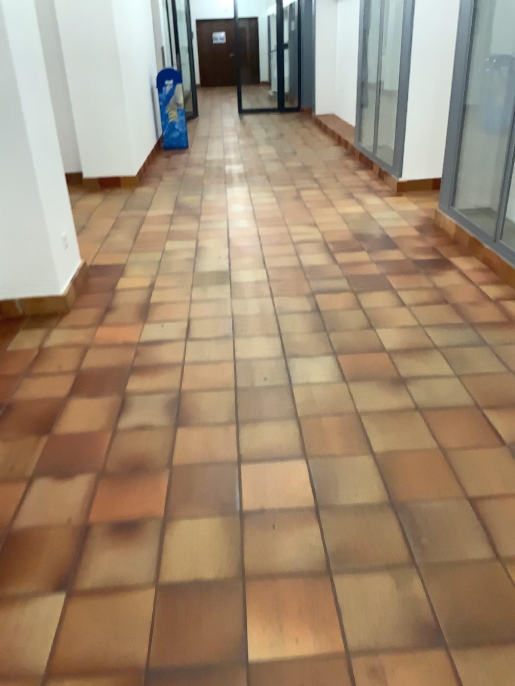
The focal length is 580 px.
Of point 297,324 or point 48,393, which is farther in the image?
point 297,324

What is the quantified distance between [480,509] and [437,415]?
54cm

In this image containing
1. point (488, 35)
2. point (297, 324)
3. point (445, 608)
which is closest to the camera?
point (445, 608)

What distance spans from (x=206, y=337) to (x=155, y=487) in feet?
3.78

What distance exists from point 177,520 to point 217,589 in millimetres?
314

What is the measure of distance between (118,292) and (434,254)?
2.20 m

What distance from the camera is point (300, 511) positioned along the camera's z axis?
6.18 ft

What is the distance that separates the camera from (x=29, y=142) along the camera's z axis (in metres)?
3.06

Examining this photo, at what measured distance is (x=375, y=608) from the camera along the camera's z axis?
1.55 meters

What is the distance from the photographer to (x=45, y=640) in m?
1.50

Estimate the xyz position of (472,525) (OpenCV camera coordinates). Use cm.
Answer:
(67, 59, 180)

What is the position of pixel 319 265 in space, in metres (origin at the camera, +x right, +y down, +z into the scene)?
(0.43, -0.48, 3.97)

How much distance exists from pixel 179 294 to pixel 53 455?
5.19ft

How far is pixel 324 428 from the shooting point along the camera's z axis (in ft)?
7.50

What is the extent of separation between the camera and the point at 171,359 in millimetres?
2842

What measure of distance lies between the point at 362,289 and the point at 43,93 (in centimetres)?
218

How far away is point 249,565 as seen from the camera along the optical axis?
1.69 metres

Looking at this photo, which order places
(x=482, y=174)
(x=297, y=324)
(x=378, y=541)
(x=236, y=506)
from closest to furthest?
1. (x=378, y=541)
2. (x=236, y=506)
3. (x=297, y=324)
4. (x=482, y=174)

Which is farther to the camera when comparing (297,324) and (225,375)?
(297,324)

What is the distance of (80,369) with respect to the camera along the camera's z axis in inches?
110

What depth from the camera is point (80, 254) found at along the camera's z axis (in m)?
4.34

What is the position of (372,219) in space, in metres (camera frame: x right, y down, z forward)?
(0.98, -0.98, 4.87)
